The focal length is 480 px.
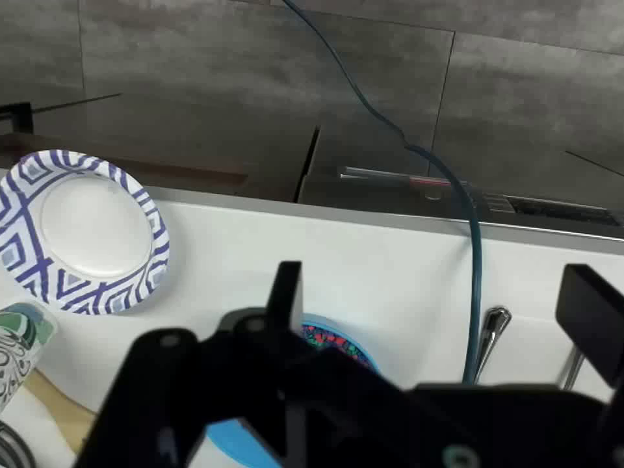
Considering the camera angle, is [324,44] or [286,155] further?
[324,44]

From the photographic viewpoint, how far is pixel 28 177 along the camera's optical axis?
0.413 metres

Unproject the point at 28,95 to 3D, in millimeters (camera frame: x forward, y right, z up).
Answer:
(1291, -736, 362)

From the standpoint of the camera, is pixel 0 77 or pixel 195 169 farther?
pixel 0 77

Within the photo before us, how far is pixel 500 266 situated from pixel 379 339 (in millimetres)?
141

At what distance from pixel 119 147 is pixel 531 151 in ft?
3.283

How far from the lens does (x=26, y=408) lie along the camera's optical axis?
0.543m

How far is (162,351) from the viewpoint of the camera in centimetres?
10.4

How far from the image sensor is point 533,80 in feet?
3.849

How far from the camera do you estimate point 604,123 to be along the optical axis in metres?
1.198

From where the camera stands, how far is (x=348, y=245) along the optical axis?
0.452 meters

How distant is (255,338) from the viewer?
0.110 m

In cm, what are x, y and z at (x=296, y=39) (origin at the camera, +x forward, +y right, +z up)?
(119.0, -3.8, 48.3)

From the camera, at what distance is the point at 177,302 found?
1.592 feet

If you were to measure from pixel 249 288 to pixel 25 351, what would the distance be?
0.202 meters

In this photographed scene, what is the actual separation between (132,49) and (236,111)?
32.4 centimetres

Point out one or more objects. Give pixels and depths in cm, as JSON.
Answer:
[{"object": "counter", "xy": [233, 249], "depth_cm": 46.1}]

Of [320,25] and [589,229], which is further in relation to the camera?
[320,25]
